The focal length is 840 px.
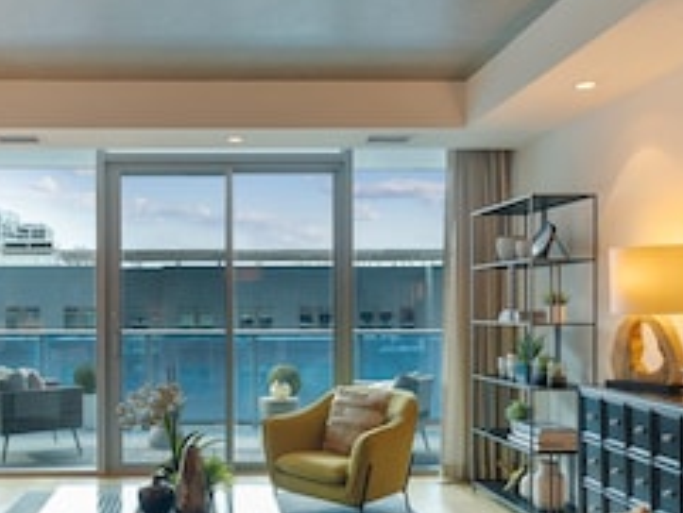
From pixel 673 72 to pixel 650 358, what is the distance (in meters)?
1.47

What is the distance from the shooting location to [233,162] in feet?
21.7

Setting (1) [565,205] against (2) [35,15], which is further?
(1) [565,205]

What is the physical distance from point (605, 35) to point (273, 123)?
7.29 ft

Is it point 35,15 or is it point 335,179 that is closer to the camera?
point 35,15

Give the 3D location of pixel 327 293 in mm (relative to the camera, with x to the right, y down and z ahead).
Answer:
(-152, 306, 6706)

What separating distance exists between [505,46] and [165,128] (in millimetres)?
2132

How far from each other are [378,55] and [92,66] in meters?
1.73

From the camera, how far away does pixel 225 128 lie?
5600mm

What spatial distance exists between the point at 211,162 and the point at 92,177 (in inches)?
37.3

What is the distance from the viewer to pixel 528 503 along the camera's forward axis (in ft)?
17.8

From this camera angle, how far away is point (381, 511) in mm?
5402

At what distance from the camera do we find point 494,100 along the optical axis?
5.34 meters

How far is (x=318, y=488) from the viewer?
506 cm

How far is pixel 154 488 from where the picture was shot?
3433mm

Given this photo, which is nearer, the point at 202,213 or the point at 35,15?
the point at 35,15

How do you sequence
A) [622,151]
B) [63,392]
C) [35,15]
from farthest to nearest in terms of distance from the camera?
[63,392], [622,151], [35,15]

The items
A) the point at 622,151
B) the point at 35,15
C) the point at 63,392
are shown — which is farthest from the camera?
the point at 63,392

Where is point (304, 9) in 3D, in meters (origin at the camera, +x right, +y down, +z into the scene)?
(-0.22, -1.21, 4.35)

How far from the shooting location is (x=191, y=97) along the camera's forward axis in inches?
216

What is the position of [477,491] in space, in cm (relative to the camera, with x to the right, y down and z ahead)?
(94, 170, 617)

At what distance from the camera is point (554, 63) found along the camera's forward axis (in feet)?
14.9

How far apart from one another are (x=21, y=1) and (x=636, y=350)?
140 inches
